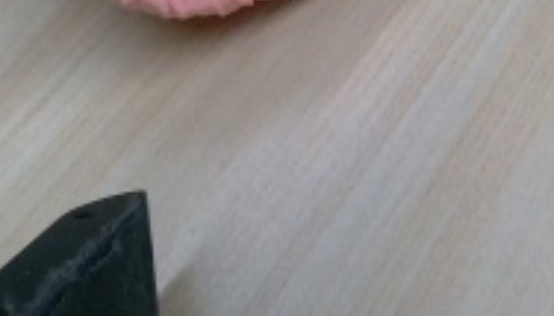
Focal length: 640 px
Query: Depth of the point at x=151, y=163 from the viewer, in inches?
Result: 4.8in
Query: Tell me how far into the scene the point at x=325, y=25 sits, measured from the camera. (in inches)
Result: 5.3in
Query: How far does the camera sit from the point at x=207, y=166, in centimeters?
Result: 12.0cm
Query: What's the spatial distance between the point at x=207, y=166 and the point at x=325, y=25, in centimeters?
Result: 4.0cm
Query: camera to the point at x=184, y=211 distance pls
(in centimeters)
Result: 11.6cm
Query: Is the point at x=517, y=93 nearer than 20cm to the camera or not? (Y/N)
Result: Y
